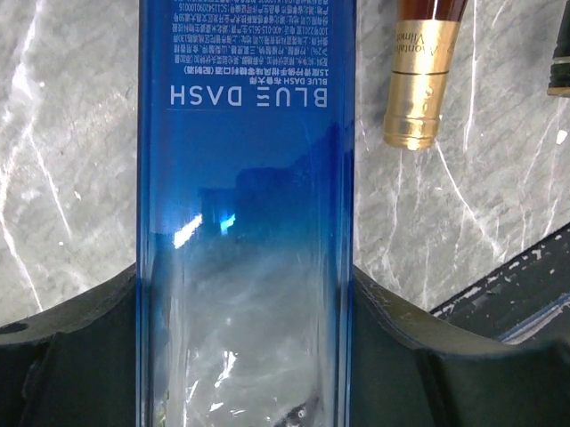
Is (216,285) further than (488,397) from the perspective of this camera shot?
Yes

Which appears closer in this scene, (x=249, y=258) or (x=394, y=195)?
(x=249, y=258)

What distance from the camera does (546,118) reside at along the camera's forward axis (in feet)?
0.903

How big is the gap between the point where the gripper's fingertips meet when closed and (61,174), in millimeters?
123

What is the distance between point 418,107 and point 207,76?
0.136m

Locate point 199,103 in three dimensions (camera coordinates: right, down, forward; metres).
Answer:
(-0.022, -0.028, 0.098)

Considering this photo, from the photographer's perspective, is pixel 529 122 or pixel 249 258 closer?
pixel 249 258

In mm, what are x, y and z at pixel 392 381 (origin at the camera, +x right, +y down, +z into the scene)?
(22, 34, 78)

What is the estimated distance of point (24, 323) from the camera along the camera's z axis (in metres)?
0.078

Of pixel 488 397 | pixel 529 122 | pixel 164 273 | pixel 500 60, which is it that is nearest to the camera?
pixel 488 397

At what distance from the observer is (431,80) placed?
19.5 centimetres

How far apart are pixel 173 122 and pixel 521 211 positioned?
285 mm

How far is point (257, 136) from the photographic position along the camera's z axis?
0.327ft

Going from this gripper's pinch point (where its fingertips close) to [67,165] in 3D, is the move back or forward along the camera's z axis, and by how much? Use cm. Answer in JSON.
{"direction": "forward", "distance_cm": 4.8}

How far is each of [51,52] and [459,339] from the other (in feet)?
0.683

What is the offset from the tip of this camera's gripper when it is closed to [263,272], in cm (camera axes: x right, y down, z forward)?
(0.7, -0.3, -4.6)

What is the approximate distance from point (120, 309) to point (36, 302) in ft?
0.524

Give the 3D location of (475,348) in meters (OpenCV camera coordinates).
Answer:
(0.030, 0.022, 0.062)

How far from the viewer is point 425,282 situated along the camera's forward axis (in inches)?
11.34

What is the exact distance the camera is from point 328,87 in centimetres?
10.1

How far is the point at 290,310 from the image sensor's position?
0.104 meters

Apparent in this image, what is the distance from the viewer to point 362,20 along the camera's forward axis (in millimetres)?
219

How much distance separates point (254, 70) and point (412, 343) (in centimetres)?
7.4

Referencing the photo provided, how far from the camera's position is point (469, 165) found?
0.268 metres

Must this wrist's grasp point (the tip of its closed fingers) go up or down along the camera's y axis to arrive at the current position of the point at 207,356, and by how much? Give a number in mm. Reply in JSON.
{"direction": "down", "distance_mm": 20}

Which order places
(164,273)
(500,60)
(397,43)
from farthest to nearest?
(500,60)
(397,43)
(164,273)

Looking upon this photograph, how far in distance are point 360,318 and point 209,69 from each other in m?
0.076
